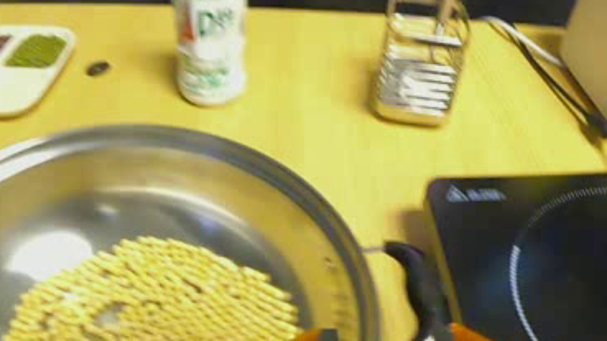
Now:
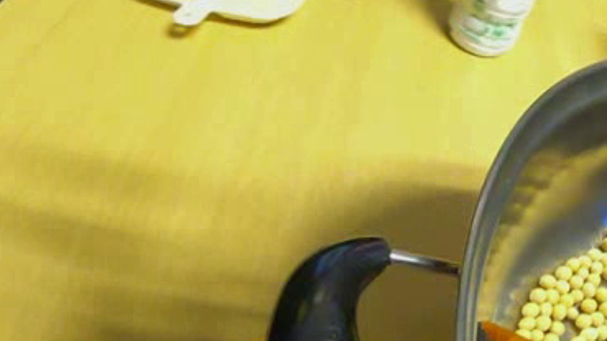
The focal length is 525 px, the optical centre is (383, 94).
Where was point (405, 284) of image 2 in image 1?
hidden
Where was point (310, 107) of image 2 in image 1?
hidden
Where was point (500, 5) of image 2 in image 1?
[201, 55]
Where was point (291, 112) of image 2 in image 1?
hidden
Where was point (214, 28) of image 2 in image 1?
out of view
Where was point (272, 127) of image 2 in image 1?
hidden
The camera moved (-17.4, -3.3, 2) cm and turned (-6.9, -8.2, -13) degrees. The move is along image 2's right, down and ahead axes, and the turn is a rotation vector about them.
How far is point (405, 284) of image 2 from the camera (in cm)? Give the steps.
Same point in image 1: hidden, so can't triangulate
Depth ≈ 27.4 cm
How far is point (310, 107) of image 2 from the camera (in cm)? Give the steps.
Same point in image 1: hidden, so can't triangulate
Depth ≈ 37.2 cm
